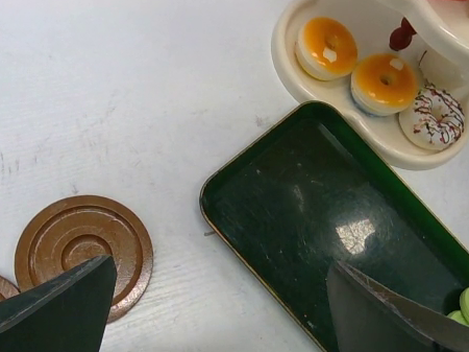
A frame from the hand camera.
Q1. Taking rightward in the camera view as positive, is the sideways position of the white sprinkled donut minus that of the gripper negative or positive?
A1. Positive.

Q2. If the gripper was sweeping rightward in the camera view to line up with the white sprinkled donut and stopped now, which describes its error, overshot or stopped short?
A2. Stopped short.

